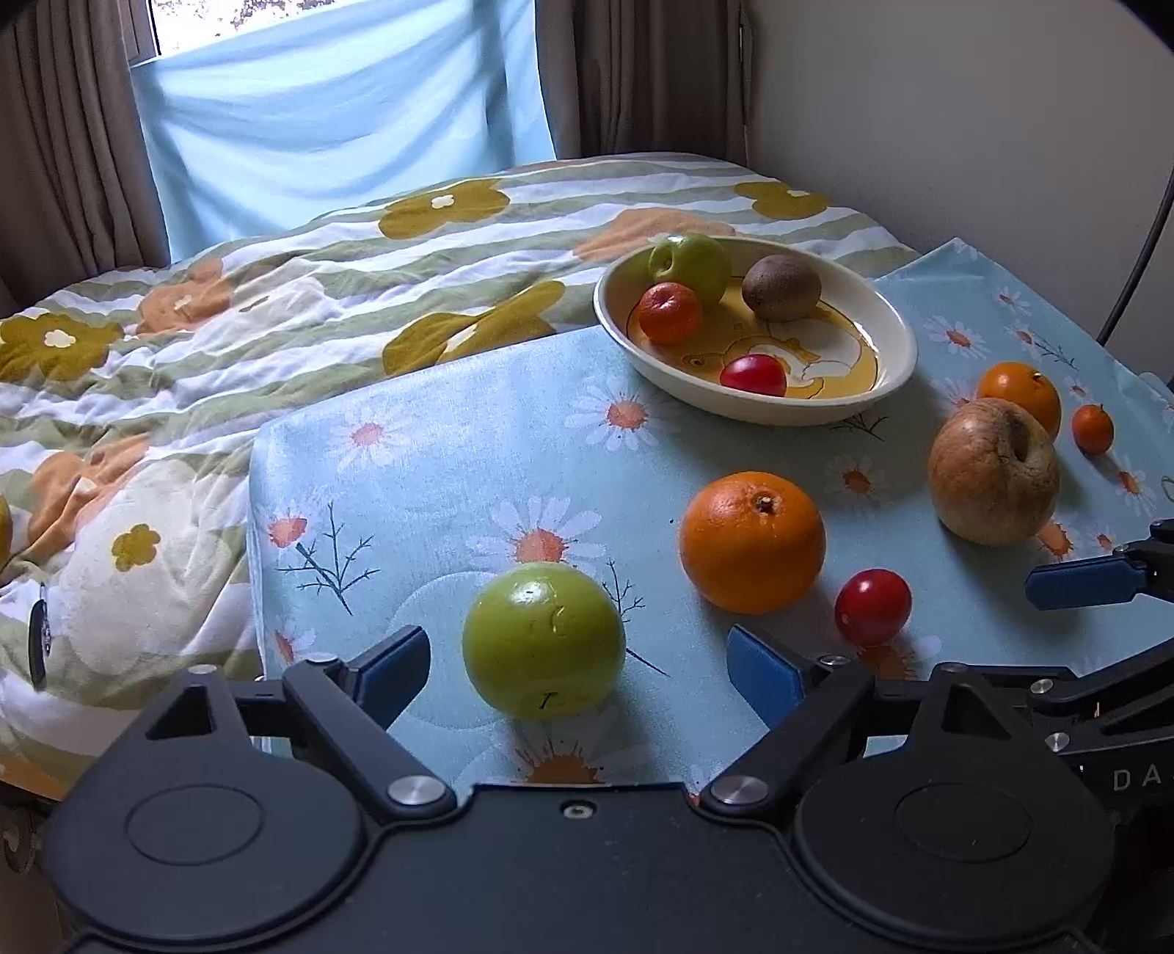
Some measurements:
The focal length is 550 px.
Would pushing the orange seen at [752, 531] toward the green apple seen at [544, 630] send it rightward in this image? no
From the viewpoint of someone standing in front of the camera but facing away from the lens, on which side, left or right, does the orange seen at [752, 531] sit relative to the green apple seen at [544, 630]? right
